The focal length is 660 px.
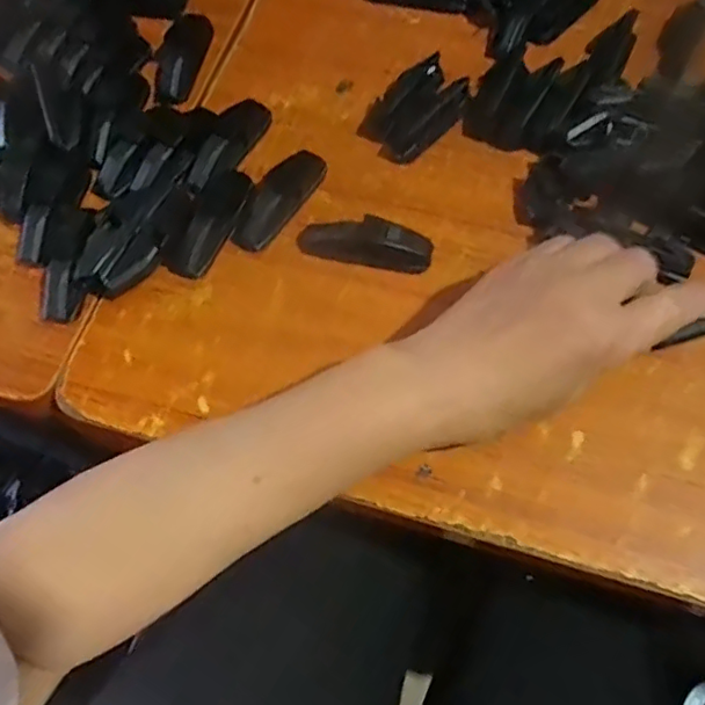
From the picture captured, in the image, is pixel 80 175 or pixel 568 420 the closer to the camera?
pixel 568 420

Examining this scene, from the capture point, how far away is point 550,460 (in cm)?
33.8

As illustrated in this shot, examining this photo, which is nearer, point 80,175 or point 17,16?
point 80,175

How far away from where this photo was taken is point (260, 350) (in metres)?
0.36

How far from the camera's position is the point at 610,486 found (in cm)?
33.3

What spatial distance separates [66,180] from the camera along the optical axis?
0.40 m

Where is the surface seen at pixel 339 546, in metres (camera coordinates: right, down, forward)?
(-0.009, 0.129, 0.438)

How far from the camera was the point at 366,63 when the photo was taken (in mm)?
460

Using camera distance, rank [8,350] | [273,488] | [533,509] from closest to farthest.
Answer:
[273,488]
[533,509]
[8,350]

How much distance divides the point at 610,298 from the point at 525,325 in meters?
0.04

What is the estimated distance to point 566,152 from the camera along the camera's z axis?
396mm

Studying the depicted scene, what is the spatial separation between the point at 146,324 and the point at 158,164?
10.2cm

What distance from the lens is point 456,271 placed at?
38.2cm

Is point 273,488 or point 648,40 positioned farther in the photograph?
point 648,40

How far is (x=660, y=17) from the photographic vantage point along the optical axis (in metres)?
0.47

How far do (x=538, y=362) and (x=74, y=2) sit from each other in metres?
0.42

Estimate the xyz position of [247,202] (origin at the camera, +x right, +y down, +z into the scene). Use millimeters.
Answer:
(-64, -91, 400)

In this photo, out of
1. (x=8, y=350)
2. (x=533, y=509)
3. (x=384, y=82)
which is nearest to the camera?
(x=533, y=509)

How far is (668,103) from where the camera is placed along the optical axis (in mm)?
411

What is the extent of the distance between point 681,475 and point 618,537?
47mm

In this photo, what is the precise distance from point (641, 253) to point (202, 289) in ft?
0.78

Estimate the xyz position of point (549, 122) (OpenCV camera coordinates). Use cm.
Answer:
(12.2, -14.3, 41.2)

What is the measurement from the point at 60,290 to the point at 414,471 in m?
0.22
